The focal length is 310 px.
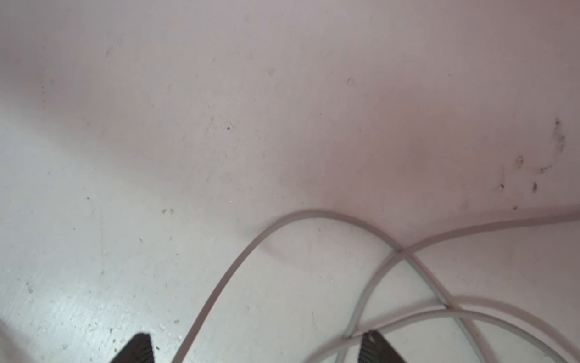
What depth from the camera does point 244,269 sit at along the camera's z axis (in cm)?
18.6

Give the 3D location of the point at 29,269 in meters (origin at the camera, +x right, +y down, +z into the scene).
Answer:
(-0.173, 0.055, 0.189)

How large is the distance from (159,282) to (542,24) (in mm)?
269

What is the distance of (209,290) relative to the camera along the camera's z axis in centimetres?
18.6

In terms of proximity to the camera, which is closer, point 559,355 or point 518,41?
point 559,355

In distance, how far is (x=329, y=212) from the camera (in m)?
0.187

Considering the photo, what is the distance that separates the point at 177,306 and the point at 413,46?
0.679 feet

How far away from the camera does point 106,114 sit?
7.72 inches

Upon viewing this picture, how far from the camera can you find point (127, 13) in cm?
20.1

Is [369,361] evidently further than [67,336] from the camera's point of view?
No

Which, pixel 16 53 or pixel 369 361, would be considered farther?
pixel 16 53

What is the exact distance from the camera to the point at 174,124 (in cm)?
19.5

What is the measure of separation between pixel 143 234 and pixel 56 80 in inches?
4.78

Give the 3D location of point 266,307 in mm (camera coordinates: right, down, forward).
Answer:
(-15, 70, 184)

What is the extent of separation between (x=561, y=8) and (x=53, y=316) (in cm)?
35.5

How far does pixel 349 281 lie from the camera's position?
0.605 ft

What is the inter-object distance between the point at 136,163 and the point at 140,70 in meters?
0.060

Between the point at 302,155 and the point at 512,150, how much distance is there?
0.386ft

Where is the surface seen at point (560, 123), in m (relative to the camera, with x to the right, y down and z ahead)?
(0.149, -0.030, 0.189)

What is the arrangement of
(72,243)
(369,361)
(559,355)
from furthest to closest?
(72,243), (559,355), (369,361)

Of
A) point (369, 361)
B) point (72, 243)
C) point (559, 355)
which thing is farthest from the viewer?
point (72, 243)

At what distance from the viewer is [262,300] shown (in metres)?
0.185

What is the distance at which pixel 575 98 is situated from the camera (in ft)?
0.623
